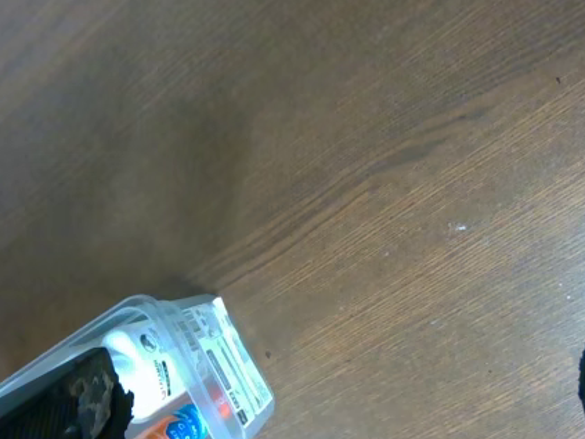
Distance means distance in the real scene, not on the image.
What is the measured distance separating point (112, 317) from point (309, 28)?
261mm

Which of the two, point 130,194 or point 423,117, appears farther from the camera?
point 130,194

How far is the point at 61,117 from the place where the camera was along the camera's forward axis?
44.6 cm

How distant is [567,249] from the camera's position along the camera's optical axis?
296mm

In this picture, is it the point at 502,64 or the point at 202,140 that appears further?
the point at 202,140

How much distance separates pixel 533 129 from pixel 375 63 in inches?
5.01

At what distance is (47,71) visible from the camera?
452 millimetres

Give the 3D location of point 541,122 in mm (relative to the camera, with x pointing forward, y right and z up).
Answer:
(302, 177, 69)

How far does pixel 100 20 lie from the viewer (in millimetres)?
432

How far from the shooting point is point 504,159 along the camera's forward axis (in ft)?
1.018

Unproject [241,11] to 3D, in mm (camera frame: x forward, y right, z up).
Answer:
(382, -43, 177)

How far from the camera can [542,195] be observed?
11.87 inches

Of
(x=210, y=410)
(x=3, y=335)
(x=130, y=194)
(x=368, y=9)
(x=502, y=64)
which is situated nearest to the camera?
(x=210, y=410)

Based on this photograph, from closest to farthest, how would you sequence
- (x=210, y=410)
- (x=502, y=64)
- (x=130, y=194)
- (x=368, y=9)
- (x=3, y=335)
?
(x=210, y=410) → (x=502, y=64) → (x=368, y=9) → (x=130, y=194) → (x=3, y=335)

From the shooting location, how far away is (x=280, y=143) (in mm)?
369

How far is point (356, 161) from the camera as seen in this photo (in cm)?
34.7

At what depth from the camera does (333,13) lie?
35.4 cm

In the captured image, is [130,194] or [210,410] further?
[130,194]

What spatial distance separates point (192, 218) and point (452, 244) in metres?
0.217

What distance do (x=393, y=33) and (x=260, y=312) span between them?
245 mm

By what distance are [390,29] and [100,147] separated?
28.1cm

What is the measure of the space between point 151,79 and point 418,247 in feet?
0.910

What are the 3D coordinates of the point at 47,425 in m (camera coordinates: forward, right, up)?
(0.073, -0.038, -0.032)
